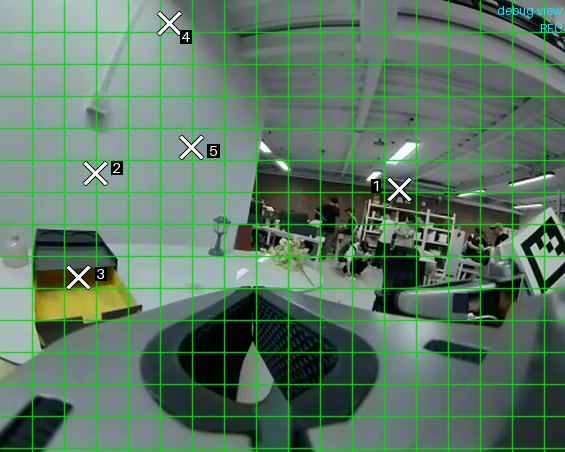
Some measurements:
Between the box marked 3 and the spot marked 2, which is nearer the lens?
box marked 3
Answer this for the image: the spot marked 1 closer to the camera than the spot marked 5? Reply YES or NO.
NO
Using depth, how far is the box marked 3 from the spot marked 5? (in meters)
1.14
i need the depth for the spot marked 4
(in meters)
0.64
